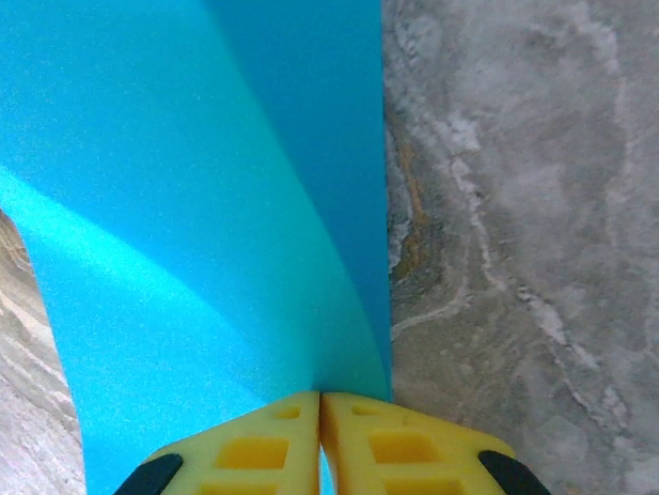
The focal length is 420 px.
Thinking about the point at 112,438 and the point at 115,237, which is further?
the point at 112,438

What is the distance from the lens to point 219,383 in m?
0.098

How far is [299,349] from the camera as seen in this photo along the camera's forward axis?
8.7 centimetres

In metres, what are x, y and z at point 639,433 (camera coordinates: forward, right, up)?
(0.068, 0.051, -0.031)

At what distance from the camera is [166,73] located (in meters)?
0.077

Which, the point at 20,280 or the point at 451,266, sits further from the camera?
the point at 20,280

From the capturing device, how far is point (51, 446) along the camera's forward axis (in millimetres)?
145

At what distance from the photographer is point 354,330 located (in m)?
0.081

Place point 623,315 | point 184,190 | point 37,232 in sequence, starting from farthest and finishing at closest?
point 37,232 > point 184,190 > point 623,315

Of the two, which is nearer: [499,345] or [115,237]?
[499,345]

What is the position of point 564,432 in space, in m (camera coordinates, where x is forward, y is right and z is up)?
(0.073, 0.042, -0.033)

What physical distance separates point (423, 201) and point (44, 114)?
0.083 m

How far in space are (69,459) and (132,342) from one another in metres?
0.075

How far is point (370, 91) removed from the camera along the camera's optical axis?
6.6cm

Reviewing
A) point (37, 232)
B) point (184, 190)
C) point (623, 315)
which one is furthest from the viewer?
point (37, 232)

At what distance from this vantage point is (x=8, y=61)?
0.291ft

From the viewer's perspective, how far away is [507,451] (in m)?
0.064

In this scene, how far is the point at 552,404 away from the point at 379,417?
3.0 centimetres

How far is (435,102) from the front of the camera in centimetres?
6.3

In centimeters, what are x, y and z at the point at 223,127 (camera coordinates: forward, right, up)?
(7.7, -1.9, 2.2)

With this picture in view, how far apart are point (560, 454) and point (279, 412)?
0.171 ft

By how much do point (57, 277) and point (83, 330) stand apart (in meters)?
0.016
